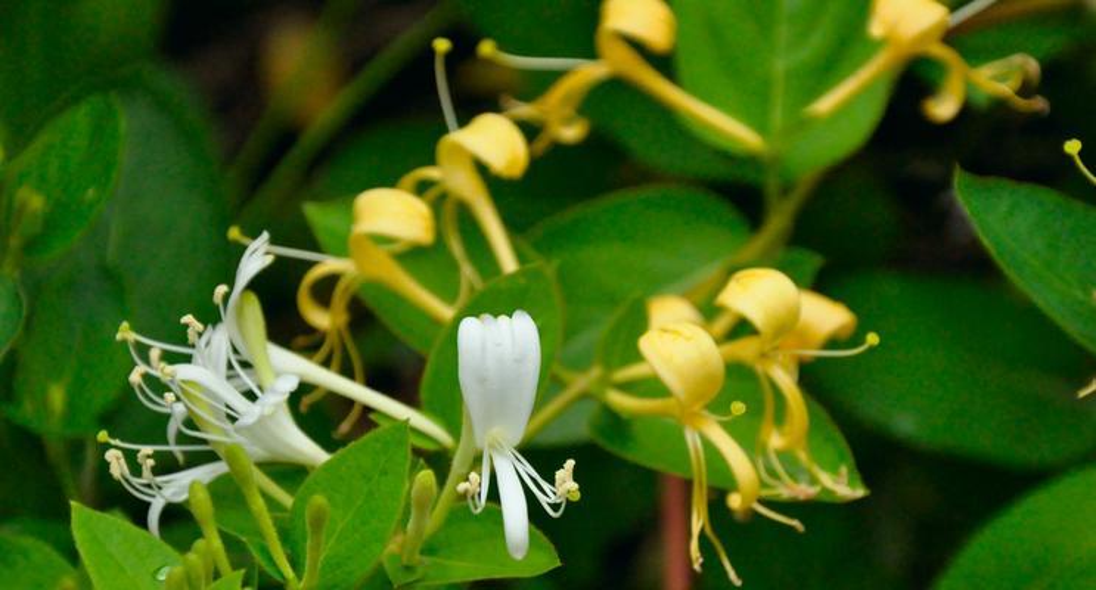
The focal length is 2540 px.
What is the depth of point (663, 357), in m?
0.304
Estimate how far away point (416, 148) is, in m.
0.430
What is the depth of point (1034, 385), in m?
0.377
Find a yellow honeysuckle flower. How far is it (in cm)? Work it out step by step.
Pixel: (779, 363)
Edge pixels: (770, 269), (803, 496)
Span in pixels = √((803 − 770)² + (496 − 269)²) = 229 px
Actual span ≈ 2.9 cm
Depth = focal length × actual span ÷ span in pixels = 2540 × 2.9 ÷ 229 = 32.2 cm
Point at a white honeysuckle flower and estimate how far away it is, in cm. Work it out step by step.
Pixel: (208, 401)
Edge pixels: (155, 531), (267, 239)
Span in pixels = √((267 − 155)² + (531 − 239)²) = 313 px
Actual span ≈ 3.8 cm
Depth = focal length × actual span ÷ span in pixels = 2540 × 3.8 ÷ 313 = 30.8 cm
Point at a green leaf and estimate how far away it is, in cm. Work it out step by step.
Pixel: (670, 435)
Edge pixels: (602, 362), (859, 474)
Span in pixels = √((859 − 602)² + (474 − 362)²) = 280 px
Actual span ≈ 3.7 cm
Depth = focal length × actual span ÷ span in pixels = 2540 × 3.7 ÷ 280 = 33.6 cm
